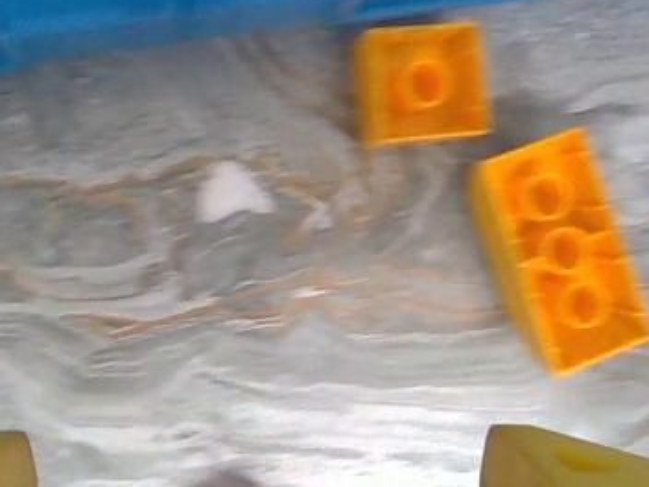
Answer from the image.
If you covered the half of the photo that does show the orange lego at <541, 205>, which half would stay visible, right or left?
left
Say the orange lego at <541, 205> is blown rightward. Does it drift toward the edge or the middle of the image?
the edge
